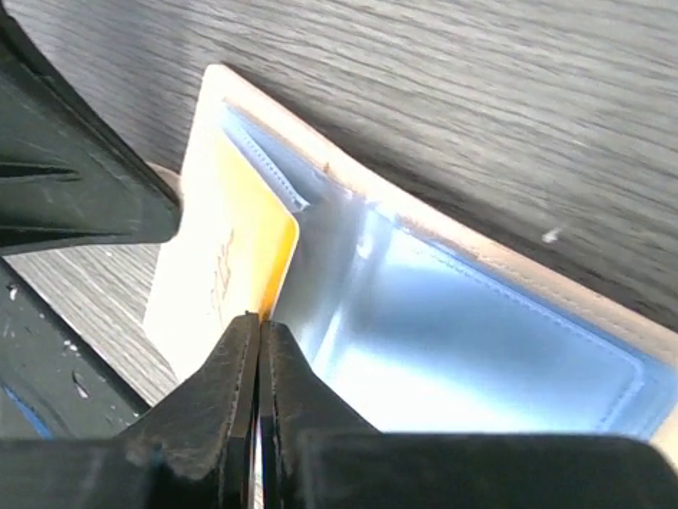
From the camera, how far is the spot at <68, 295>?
Depth: 0.263 m.
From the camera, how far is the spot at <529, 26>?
Depth: 0.132 m.
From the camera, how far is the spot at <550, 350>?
Depth: 0.129 m.
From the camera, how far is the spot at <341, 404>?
Depth: 0.092 m.
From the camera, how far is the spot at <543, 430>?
Depth: 0.133 m.
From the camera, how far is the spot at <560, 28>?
Depth: 0.129 m.
